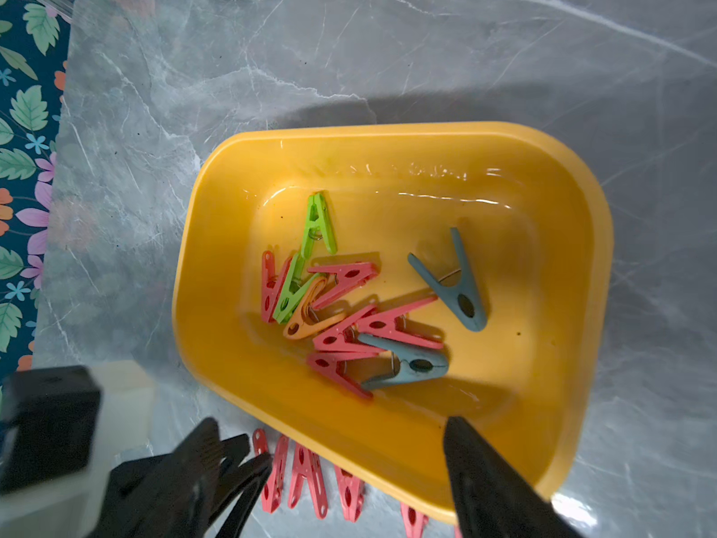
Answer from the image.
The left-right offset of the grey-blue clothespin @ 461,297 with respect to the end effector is 0.083 meters right.
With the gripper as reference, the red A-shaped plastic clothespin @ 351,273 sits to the right.
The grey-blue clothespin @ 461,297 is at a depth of 0.180 meters.
